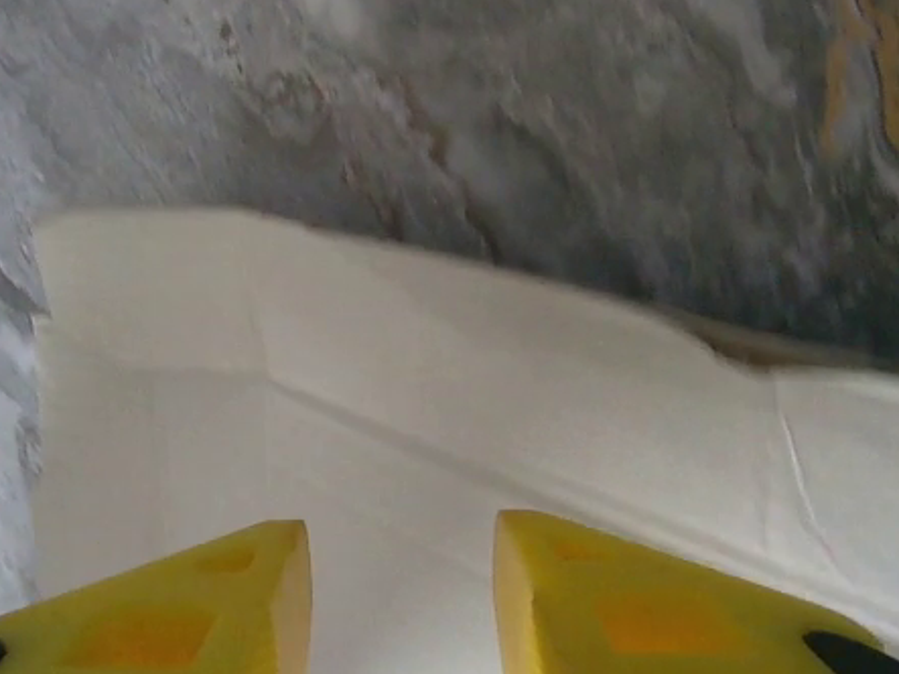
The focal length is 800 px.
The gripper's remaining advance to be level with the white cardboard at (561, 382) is 0.039 meters.
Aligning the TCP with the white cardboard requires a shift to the right.
